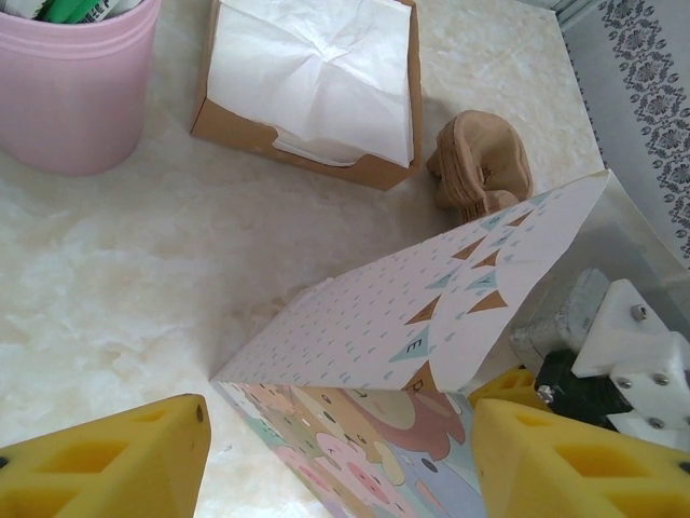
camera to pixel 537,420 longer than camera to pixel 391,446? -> no
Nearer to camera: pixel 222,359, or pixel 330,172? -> pixel 222,359
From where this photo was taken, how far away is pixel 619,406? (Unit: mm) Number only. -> 124
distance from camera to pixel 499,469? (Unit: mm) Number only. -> 80
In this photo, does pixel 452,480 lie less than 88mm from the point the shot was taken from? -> no
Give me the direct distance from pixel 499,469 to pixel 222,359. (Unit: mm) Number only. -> 285
